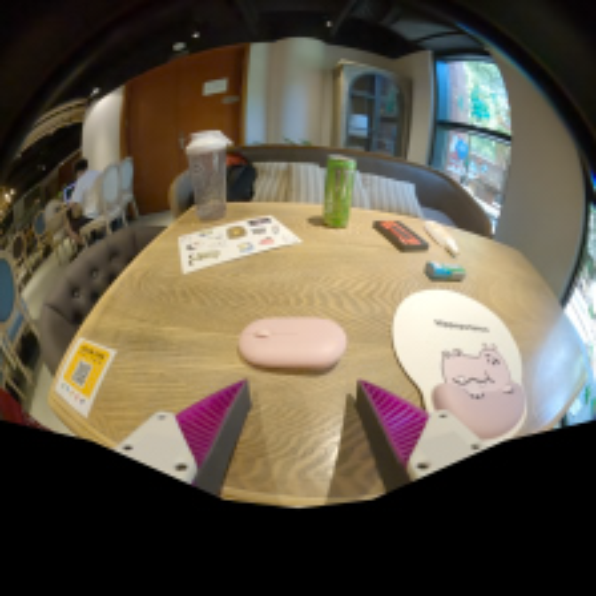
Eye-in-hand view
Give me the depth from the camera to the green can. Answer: 15 inches.
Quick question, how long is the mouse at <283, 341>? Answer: 4 inches.
